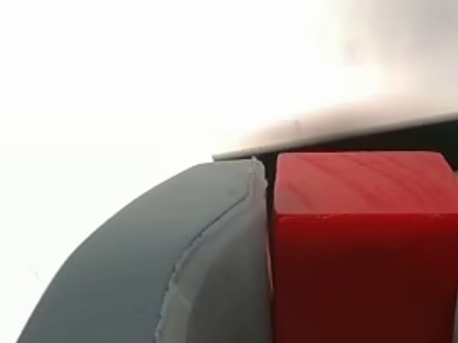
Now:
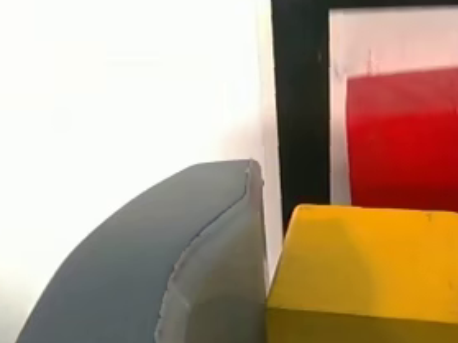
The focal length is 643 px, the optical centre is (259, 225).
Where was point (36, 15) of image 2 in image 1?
[19, 236]
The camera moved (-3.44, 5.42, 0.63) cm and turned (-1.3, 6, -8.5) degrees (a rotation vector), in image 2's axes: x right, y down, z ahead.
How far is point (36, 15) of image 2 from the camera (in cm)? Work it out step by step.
Match in image 1: (19, 236)
Lens distortion: small
Without the rotation = (19, 236) rotated by (1.3, -6, 8.5) degrees = (-59, 179)
Shift in y = 179 − 15 = 164 px
Pixels from centre = 179 − 225 = -46 px
Depth = (focal length × move down − pixels from centre × move ahead) / shift = (643 × 5.42 − (-46) × 0.63) / 164 = (3485.06 − (-28.98)) / 164 = 3514.04 / 164 = 21.4 cm
